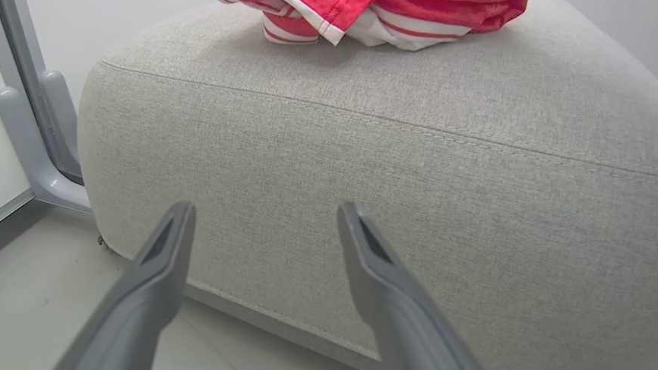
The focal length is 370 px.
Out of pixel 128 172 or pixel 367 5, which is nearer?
pixel 367 5

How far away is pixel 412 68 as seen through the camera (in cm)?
28.8

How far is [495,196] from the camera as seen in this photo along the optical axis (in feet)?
0.815

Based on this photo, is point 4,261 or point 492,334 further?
point 4,261

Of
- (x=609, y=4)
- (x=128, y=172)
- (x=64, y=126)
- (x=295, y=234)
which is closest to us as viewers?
(x=295, y=234)

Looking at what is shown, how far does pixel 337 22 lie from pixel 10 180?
567 mm

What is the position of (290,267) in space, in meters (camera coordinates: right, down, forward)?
(-0.033, 0.072, 0.322)

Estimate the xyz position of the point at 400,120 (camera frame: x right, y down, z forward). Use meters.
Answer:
(0.048, -0.044, 0.262)

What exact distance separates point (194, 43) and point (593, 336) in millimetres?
380

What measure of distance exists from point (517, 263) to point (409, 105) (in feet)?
0.408

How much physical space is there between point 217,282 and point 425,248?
0.704ft

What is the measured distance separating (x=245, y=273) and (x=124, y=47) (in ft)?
0.827

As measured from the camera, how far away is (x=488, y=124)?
10.10 inches

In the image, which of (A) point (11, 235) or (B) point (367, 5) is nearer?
(B) point (367, 5)

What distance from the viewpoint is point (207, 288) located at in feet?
1.267

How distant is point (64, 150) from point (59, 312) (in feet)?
0.940

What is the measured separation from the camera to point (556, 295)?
25.6 centimetres

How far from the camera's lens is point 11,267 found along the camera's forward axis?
0.510m

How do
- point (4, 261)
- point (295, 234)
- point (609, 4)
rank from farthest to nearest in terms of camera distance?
point (609, 4), point (4, 261), point (295, 234)

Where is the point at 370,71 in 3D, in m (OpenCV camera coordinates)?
(0.031, -0.085, 0.286)

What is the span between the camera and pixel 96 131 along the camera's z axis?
0.333 metres

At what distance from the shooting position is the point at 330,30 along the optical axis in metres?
0.266

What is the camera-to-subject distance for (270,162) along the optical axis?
281 mm
